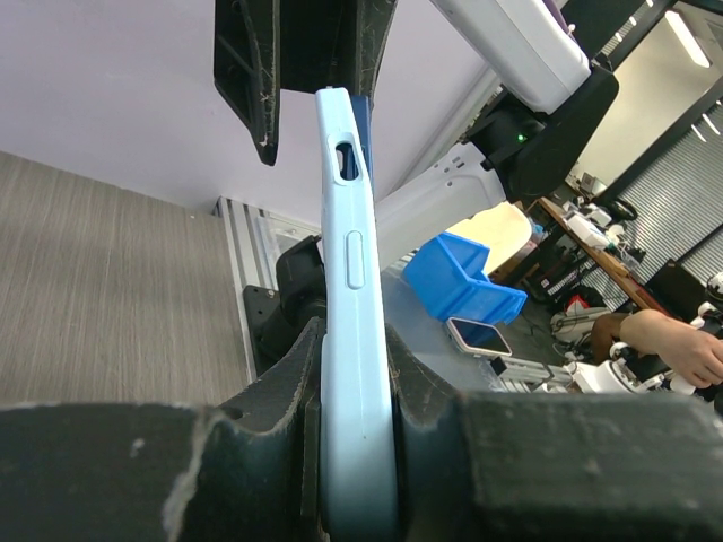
### how far away is the spot at [589, 324] from the camera in this shot
I need it in centimetres.
340.8 cm

### how much further back is the spot at [539, 325] compared to the spot at [6, 402]
I need it in centimetres.
324.2 cm

### How far back from the lens is the spot at [360, 59], in centimetres?
19.6 cm

### closer to camera: the spot at [373, 500] or the spot at [545, 326]?
the spot at [373, 500]

### depth from camera for the spot at [462, 176]
I need it in centimetres.
42.8 cm

